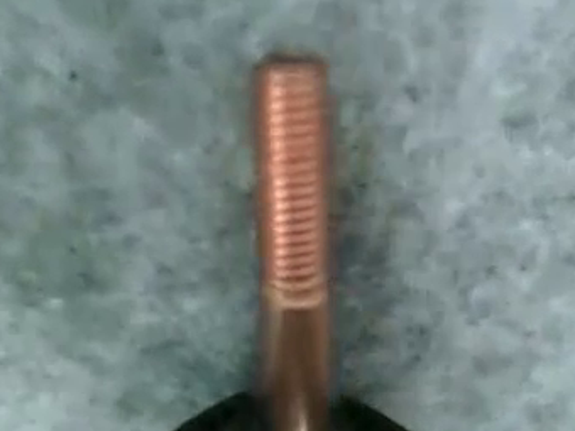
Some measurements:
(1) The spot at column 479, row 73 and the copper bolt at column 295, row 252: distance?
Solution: 0.033 m
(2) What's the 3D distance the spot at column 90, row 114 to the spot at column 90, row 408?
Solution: 0.048 m
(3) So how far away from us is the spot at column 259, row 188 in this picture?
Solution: 0.101 m
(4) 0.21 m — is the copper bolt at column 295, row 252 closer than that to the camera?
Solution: yes
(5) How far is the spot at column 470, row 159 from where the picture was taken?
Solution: 0.104 m
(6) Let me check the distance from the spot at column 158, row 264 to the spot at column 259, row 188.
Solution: 0.021 m
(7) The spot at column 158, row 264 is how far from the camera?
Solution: 0.111 m
